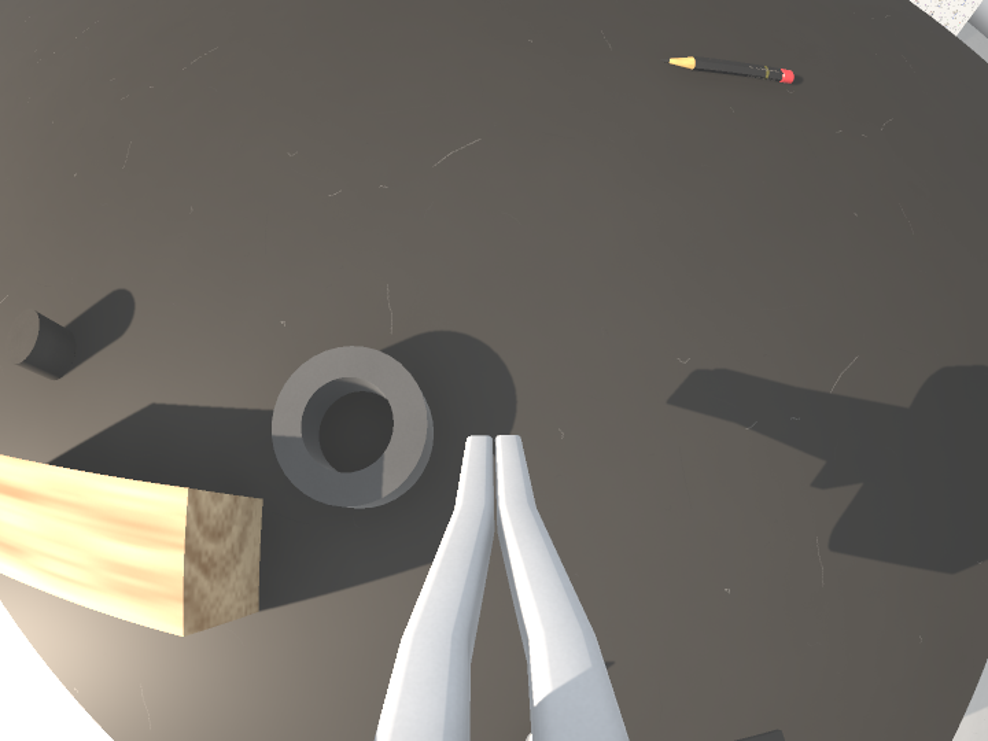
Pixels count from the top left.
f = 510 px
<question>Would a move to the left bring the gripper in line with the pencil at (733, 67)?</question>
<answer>no</answer>
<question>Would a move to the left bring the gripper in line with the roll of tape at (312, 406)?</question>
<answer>yes</answer>
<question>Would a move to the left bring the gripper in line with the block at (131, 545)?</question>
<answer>yes</answer>
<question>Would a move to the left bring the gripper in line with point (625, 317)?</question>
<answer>no</answer>
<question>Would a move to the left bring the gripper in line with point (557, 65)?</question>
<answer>no</answer>
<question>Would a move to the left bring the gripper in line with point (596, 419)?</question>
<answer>no</answer>
